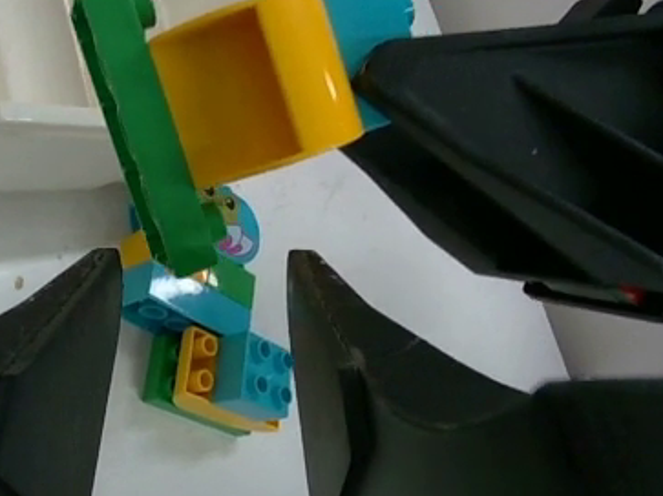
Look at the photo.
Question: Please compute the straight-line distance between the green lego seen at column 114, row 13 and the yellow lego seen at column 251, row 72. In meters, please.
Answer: ~0.028 m

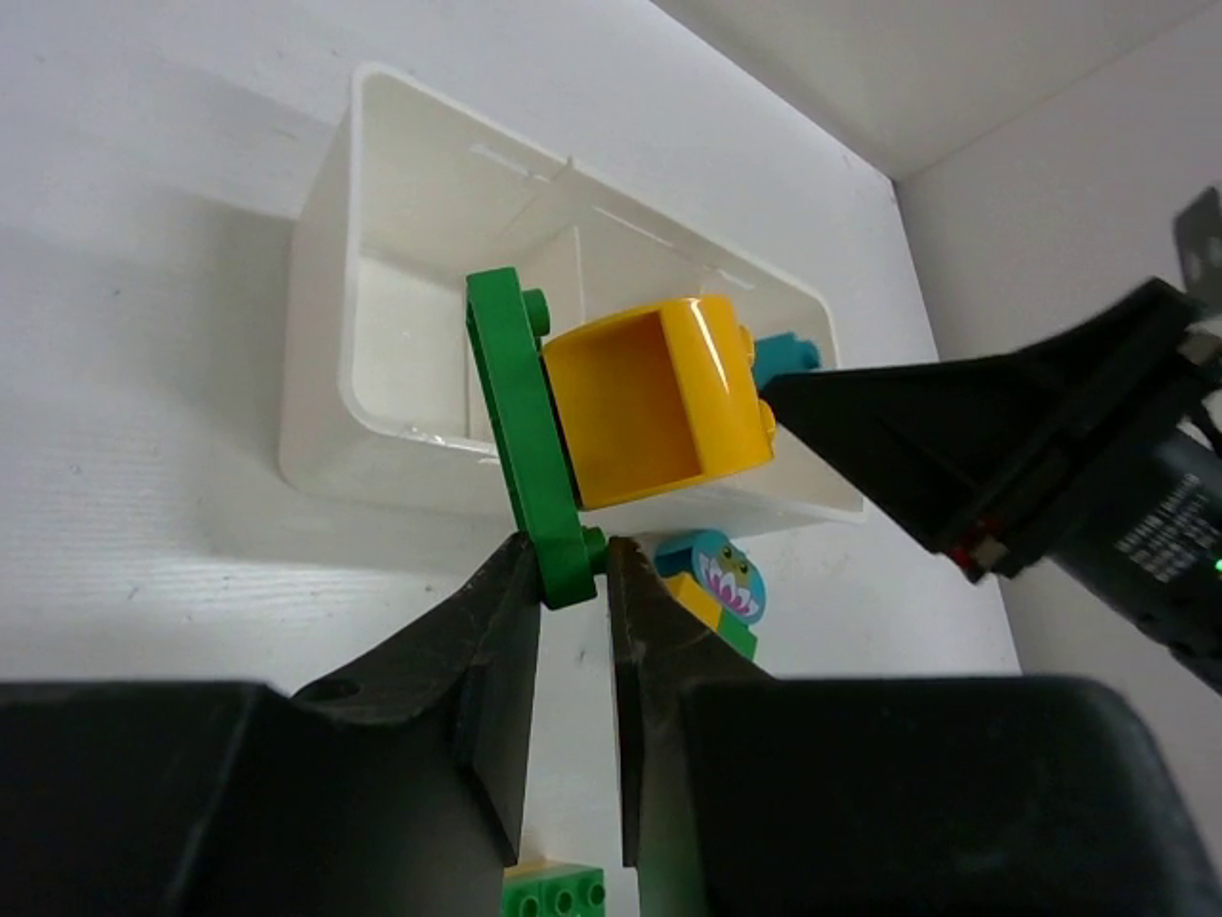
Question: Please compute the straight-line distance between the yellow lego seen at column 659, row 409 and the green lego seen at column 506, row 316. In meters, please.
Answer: ~0.034 m

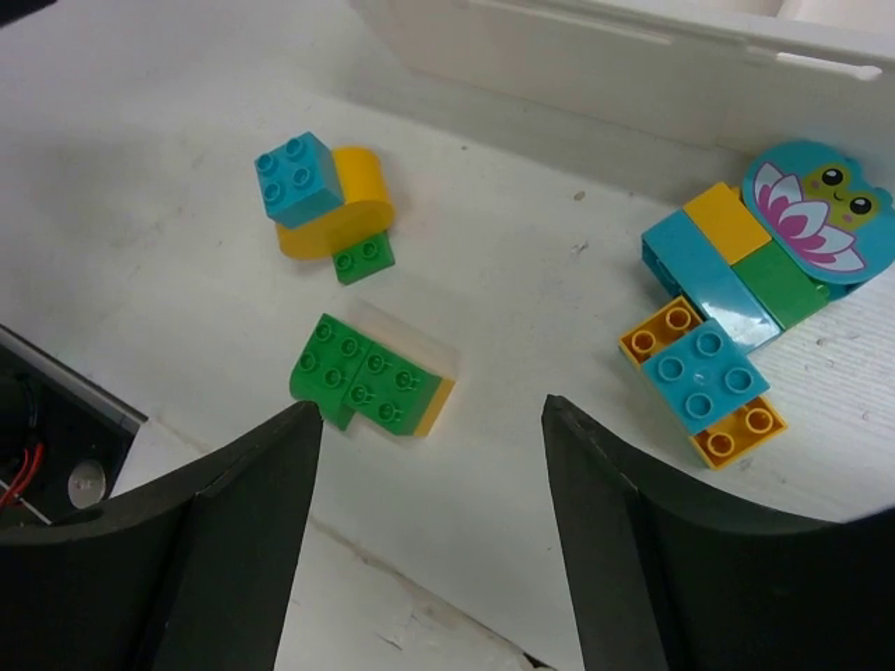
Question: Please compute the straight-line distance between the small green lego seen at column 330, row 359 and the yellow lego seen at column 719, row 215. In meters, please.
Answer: ~0.179 m

